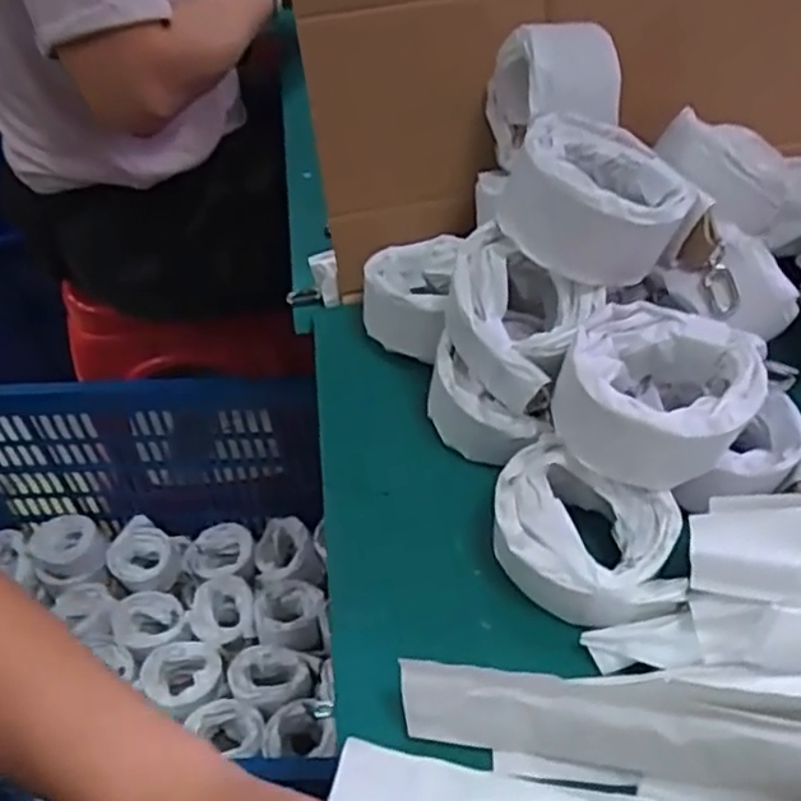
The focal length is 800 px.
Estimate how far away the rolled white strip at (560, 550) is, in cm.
42.6
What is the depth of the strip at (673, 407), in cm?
42.5
